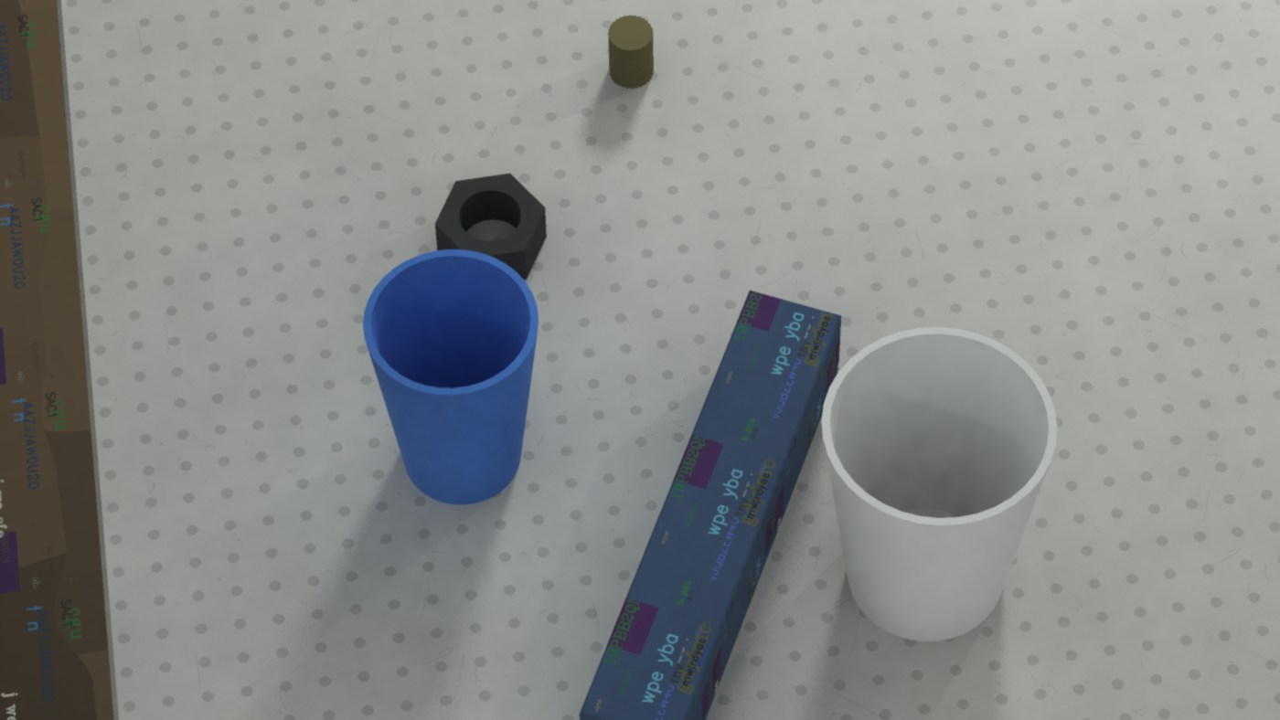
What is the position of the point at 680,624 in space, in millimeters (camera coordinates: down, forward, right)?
(97, 1531, 15)

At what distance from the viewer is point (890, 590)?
1541mm

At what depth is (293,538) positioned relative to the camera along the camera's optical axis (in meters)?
1.602

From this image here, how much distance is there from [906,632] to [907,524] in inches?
3.82

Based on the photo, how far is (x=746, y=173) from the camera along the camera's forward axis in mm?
1695

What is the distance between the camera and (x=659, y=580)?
5.057ft

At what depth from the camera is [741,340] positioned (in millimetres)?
1600

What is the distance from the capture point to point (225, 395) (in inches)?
64.49

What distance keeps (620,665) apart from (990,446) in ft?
0.536

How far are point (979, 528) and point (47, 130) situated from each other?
1.515 metres

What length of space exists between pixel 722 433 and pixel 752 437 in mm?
11

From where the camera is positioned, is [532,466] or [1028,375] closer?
[1028,375]

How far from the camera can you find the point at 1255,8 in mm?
1739

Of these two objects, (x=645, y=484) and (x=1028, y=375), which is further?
(x=645, y=484)

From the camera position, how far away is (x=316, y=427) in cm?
162.9

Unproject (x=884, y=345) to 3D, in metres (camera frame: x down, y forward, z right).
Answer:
(-0.005, 1.521, 0.089)
